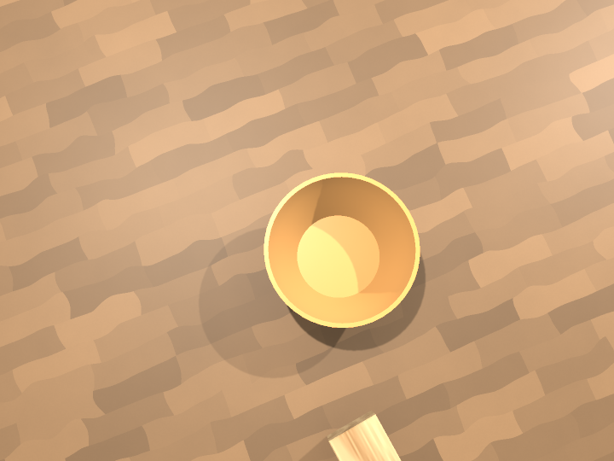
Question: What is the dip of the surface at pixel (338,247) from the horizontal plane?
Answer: 0 deg

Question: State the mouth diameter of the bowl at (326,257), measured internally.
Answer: 3 inches

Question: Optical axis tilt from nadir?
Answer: 9 deg

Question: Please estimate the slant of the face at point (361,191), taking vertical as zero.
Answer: 24 deg

